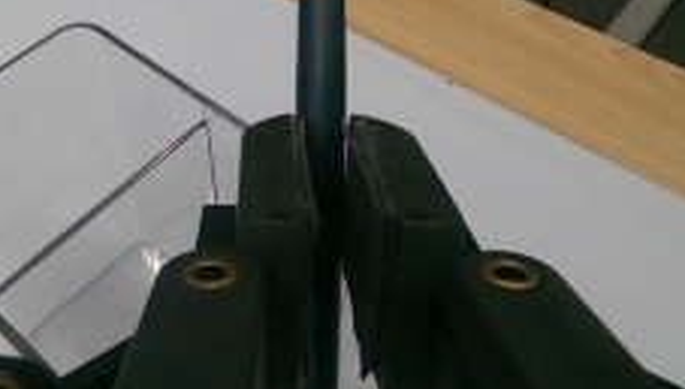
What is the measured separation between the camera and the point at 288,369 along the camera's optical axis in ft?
0.255

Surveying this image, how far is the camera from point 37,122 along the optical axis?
0.153 metres

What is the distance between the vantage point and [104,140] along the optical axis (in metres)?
0.171

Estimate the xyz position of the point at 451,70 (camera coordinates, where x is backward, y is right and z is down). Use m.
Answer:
(-0.327, 0.052, -0.061)

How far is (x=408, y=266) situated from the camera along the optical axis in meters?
0.075

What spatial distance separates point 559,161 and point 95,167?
18.1 centimetres

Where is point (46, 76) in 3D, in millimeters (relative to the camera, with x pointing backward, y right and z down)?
(-150, -71, -28)

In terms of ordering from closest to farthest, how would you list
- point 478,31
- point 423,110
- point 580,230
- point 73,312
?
1. point 73,312
2. point 580,230
3. point 423,110
4. point 478,31

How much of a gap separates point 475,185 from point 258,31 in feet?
0.407

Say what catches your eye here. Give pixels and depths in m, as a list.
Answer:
- dark teal pen (321, 82): 0.088 m
- organizer (40, 191): 0.164 m

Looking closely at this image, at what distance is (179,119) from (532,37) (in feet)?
0.806

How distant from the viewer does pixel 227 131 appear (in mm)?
138

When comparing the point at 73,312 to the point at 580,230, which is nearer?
the point at 73,312

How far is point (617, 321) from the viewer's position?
23.3cm

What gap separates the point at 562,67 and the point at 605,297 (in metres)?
0.139

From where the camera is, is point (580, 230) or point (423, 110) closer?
point (580, 230)

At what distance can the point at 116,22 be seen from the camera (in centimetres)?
29.9

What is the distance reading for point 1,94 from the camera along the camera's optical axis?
14.2cm
